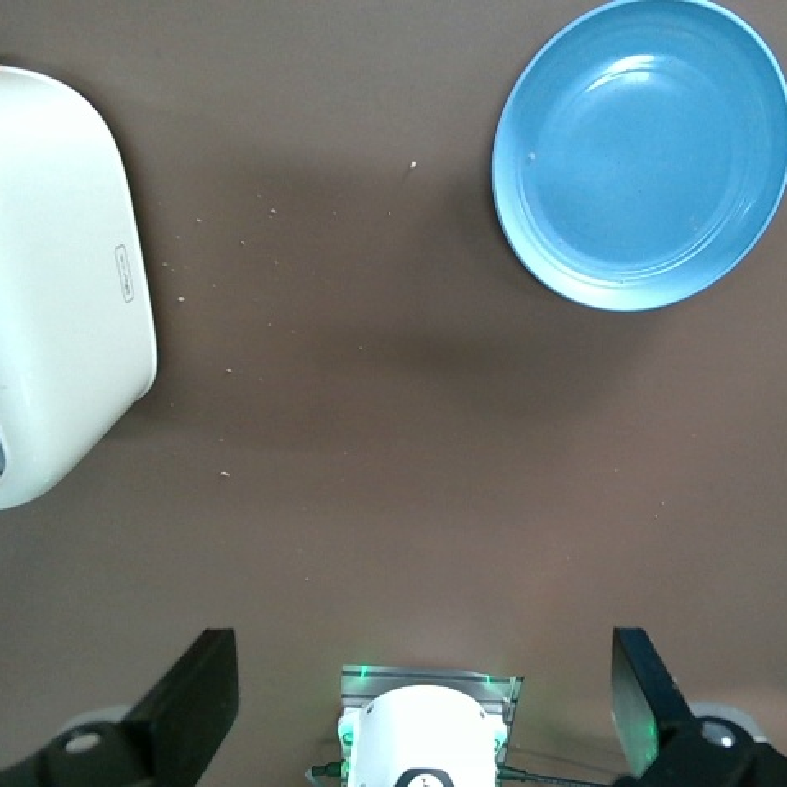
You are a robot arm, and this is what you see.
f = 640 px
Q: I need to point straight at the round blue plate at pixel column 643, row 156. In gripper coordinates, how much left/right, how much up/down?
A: 12.9 cm right / 20.4 cm up.
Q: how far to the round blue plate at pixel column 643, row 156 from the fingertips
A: About 37.4 cm.
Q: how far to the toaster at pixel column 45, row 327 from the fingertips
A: About 29.2 cm.
